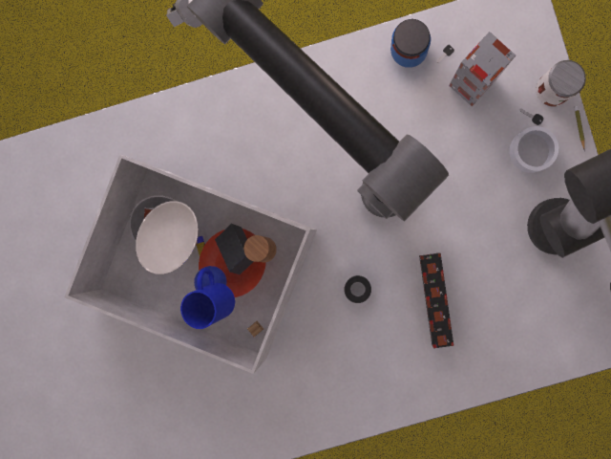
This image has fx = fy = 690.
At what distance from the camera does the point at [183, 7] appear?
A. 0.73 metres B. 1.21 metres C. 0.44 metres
B
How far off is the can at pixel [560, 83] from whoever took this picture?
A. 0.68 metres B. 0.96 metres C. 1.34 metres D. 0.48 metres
C
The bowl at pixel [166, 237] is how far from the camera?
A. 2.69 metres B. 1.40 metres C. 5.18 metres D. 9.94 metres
B
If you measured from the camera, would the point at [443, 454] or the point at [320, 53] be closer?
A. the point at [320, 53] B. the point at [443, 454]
A
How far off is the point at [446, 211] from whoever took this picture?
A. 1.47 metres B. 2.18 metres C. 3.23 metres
A
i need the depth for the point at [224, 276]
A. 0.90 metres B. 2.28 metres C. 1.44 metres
C
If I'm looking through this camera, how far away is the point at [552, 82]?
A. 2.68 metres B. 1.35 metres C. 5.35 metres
B
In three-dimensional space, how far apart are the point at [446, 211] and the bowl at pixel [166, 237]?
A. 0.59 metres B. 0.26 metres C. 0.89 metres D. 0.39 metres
A
